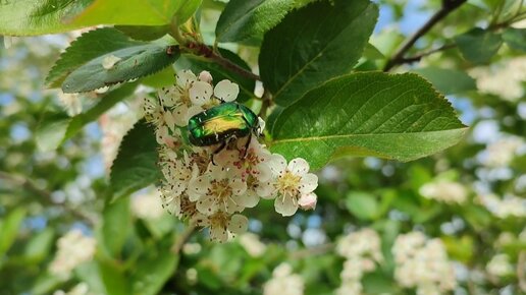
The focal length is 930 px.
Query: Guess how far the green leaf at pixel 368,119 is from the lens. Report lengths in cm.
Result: 22.7
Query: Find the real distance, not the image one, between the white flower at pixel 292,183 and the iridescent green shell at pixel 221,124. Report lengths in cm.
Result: 2.8
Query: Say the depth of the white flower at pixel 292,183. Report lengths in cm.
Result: 23.3
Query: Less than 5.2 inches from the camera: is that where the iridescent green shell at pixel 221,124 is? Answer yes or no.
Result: No.
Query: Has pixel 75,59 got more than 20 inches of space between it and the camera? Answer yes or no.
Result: No.
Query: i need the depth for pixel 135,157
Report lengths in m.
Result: 0.273
